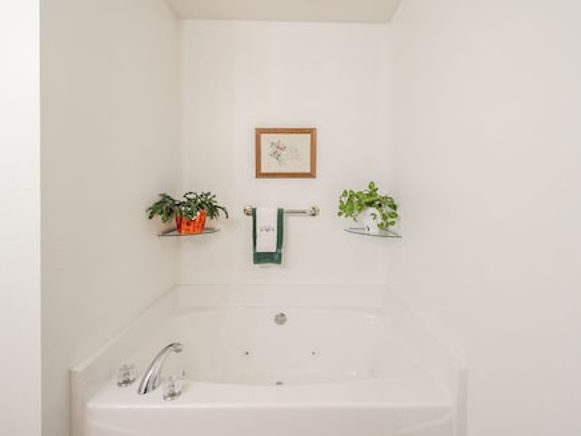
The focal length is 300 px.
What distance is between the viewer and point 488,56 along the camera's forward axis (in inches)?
34.7

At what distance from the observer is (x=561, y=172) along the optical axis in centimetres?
66

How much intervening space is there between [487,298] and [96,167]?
1.45m

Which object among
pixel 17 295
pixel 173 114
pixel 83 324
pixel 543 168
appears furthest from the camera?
pixel 173 114

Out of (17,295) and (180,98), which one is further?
(180,98)

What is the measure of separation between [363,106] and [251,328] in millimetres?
1604

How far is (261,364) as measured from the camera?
75.9 inches

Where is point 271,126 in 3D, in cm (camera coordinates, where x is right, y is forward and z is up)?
(-12, 192, 62)

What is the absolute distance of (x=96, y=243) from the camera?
119cm

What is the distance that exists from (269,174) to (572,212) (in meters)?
1.53

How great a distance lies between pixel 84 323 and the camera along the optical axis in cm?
115

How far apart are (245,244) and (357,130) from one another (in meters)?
1.06

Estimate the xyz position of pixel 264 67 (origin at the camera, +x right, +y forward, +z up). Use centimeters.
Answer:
(-17, 188, 99)

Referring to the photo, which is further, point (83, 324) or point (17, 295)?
point (83, 324)

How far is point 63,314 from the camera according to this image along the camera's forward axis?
1046 millimetres

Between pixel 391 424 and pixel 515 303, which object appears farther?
pixel 391 424

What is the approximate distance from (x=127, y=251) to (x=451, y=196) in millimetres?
1423

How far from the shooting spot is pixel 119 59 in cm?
126

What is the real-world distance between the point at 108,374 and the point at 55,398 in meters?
0.21

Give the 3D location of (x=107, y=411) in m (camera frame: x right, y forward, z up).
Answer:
(-0.62, 1.10, -0.65)

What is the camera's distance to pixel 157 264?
1759 mm

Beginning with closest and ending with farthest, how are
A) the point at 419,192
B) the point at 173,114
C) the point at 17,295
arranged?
1. the point at 17,295
2. the point at 419,192
3. the point at 173,114

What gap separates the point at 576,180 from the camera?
62cm
